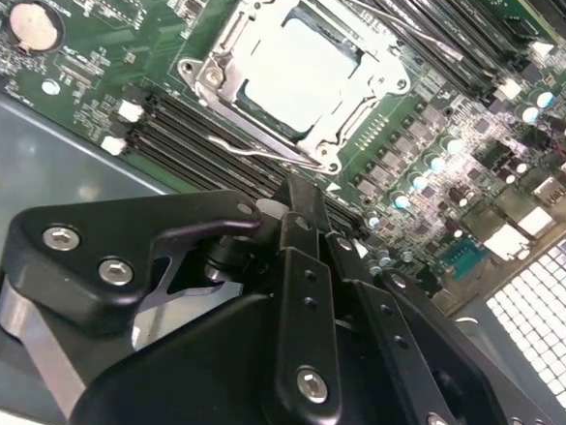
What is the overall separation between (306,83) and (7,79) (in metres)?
0.151

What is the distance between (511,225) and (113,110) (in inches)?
9.00

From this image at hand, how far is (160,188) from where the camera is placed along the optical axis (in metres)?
0.218

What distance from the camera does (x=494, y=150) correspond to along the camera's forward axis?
22.4 cm

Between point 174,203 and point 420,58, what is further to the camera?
point 420,58

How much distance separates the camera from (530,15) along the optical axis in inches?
6.42

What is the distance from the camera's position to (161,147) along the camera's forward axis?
21.0cm

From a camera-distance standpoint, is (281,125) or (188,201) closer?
(188,201)

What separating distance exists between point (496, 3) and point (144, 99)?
167 mm

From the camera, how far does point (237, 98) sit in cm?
19.7

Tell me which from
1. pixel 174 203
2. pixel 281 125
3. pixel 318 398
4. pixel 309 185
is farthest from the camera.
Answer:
pixel 281 125

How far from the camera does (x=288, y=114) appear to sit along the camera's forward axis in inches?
7.85

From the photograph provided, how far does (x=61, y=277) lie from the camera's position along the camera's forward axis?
0.211 feet

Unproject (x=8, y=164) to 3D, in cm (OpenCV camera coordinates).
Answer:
(-15.0, -2.7, 20.3)

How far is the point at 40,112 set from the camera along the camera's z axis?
0.649 feet

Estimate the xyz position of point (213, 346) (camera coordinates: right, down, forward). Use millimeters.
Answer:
(-13, 25, 70)

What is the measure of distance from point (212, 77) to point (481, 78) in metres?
0.138

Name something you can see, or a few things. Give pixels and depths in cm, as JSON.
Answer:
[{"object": "green motherboard", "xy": [89, 75], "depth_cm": 19.0}]
